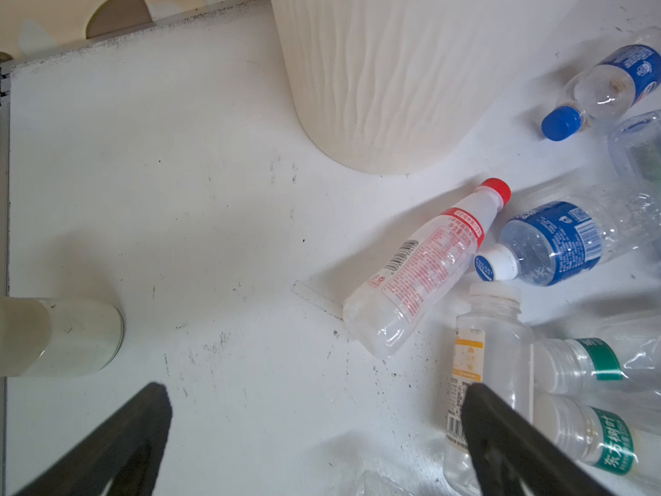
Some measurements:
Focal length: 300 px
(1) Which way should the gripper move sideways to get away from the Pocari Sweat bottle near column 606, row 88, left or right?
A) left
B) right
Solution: A)
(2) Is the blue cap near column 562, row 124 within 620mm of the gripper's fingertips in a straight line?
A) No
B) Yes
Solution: B)
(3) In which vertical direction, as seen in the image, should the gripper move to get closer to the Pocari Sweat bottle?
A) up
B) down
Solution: A)
